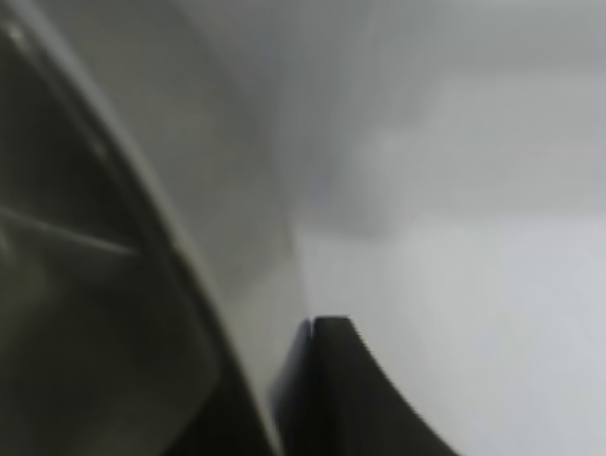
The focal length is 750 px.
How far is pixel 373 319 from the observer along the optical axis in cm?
19.4

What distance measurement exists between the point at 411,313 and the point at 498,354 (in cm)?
2.4

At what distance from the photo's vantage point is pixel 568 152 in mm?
169

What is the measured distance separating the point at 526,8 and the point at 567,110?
2.4 cm

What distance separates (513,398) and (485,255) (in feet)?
0.128

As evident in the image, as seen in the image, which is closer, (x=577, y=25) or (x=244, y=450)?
(x=244, y=450)

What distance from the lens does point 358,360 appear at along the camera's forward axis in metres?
0.103

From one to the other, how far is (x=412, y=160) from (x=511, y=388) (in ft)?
0.210

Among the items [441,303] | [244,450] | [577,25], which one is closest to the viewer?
[244,450]

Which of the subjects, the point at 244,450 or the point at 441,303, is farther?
the point at 441,303

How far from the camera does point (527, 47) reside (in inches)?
6.41

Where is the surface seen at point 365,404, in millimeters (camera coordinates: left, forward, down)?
(-7, 92, 21)

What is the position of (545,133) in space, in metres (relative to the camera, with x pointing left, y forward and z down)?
(-0.054, 0.169, -0.021)

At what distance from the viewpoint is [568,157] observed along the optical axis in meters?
0.169

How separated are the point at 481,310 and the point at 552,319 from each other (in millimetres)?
17

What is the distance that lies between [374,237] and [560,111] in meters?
0.052

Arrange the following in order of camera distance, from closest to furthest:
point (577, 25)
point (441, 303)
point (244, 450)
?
point (244, 450)
point (577, 25)
point (441, 303)

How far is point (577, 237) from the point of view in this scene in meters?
0.175

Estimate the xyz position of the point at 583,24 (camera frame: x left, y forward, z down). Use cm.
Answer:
(-5.9, 15.9, -4.3)

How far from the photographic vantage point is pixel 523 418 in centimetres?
19.5

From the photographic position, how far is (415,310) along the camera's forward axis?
7.53 inches

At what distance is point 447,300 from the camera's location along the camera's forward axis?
7.44 inches
